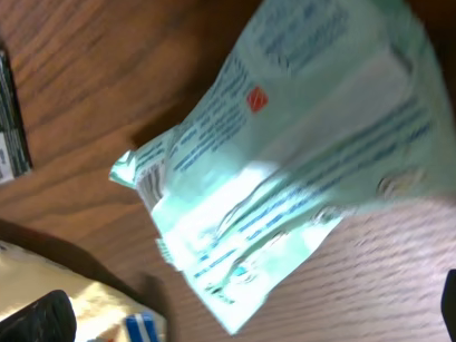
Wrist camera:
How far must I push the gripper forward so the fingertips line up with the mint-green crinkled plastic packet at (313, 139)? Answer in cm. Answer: Estimated 2.0 centimeters.
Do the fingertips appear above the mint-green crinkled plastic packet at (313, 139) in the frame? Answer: No.
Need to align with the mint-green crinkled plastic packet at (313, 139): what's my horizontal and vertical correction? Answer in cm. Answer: The move is 1.7 centimeters to the right and 4.1 centimeters up.
